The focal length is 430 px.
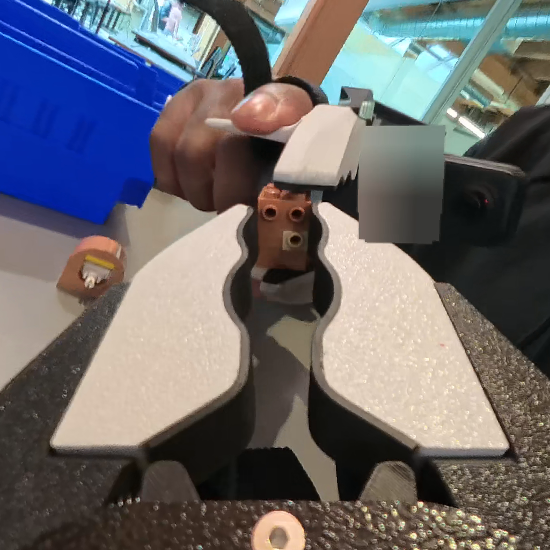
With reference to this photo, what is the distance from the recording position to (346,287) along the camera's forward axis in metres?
0.09

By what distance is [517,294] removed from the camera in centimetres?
29.6

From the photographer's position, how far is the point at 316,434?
0.08 m

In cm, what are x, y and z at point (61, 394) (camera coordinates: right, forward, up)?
(-3.4, 7.2, -1.9)

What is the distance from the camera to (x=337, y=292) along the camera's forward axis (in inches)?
3.59

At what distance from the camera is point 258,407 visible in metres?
0.26

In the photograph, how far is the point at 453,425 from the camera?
67mm

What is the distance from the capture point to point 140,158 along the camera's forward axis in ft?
1.02

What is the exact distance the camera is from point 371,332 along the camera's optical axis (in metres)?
0.08

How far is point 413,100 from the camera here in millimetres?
4055

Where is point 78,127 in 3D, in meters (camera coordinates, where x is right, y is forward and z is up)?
(-0.131, 0.287, 0.100)

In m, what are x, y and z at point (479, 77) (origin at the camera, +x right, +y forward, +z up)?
(2.019, 4.070, 1.960)
